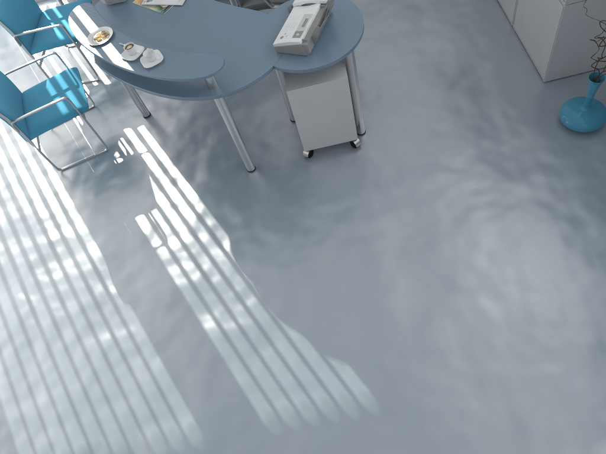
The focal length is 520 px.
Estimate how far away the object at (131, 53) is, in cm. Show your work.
Opposite edges: (121, 53), (142, 53)
Actual size ~ 11.4 cm
Size in pixels = 142 - 121 = 21 px
Distance from the camera = focal length * actual size / size in pixels = 520 * 11.4 / 21 = 282.3 cm
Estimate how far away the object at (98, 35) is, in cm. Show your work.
Opposite edges: (89, 43), (112, 29)
Actual size ~ 15.8 cm
Size in pixels = sqrt((112 - 89)**2 + (43 - 29)**2) = 27 px
Distance from the camera = focal length * actual size / size in pixels = 520 * 15.8 / 27 = 304.3 cm
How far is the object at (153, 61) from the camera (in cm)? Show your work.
Opposite edges: (139, 58), (163, 58)
Actual size ~ 12.6 cm
Size in pixels = 163 - 139 = 24 px
Distance from the camera = focal length * actual size / size in pixels = 520 * 12.6 / 24 = 273.0 cm
